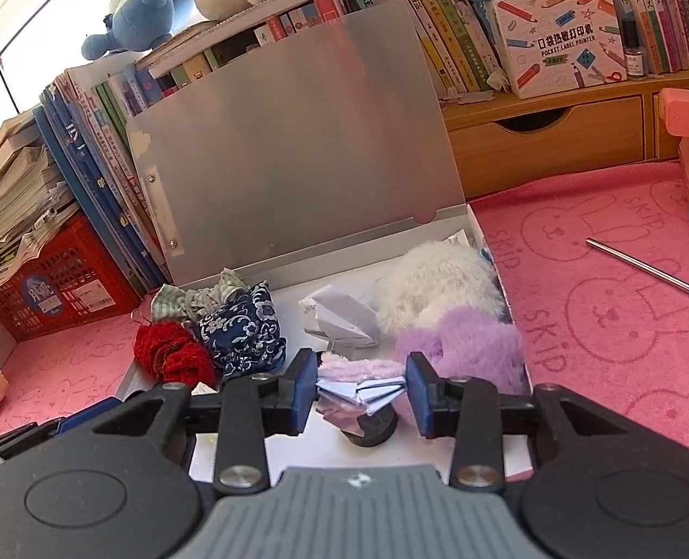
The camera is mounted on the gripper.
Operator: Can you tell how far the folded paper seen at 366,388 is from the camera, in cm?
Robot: 13.2 cm
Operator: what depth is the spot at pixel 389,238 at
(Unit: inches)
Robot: 13.1 in
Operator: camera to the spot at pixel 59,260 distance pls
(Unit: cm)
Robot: 44.6 cm
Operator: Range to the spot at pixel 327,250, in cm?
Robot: 35.2 cm
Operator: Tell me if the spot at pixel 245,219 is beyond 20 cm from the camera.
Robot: yes
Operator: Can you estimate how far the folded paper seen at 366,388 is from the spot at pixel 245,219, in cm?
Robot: 28.9 cm
